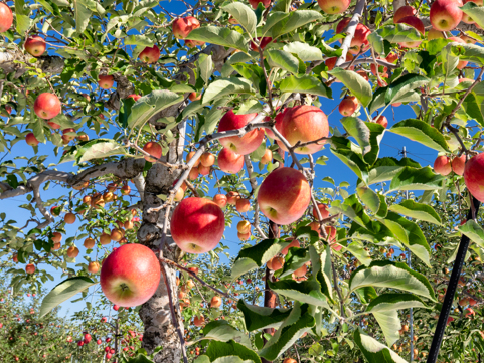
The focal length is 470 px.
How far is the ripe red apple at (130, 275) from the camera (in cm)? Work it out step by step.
Edge pixels: (131, 243), (130, 306)
True size ≈ 14.4 cm
Size in pixels = √((131 − 130)² + (306 − 243)²) = 63 px
Depth = focal length × true size / size in pixels = 470 × 14.4 / 63 = 107.4 cm
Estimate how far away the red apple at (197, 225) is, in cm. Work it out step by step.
Edge pixels: (197, 197), (197, 253)
True size ≈ 14.0 cm
Size in pixels = 253 − 197 = 56 px
Depth = focal length × true size / size in pixels = 470 × 14.0 / 56 = 117.5 cm
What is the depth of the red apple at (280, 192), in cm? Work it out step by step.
Edge pixels: (283, 166), (283, 225)
True size ≈ 13.2 cm
Size in pixels = 225 − 166 = 59 px
Depth = focal length × true size / size in pixels = 470 × 13.2 / 59 = 105.2 cm
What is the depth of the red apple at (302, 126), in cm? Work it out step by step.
Edge pixels: (275, 127), (329, 127)
True size ≈ 13.7 cm
Size in pixels = 329 − 275 = 54 px
Depth = focal length × true size / size in pixels = 470 × 13.7 / 54 = 119.2 cm
